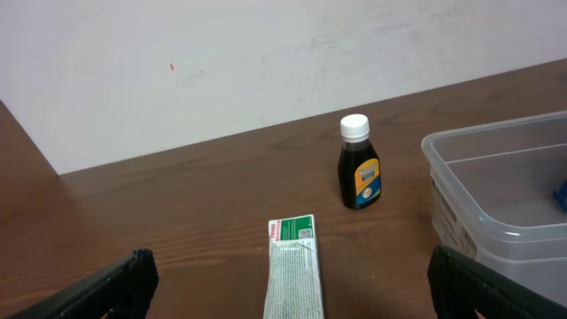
the small dark bottle near (359,159) depth from viewpoint:
0.316 metres.
the small dark bottle near (359,159)_width:
0.047 metres.
the container near (499,160) distance from viewpoint:
0.278 metres.
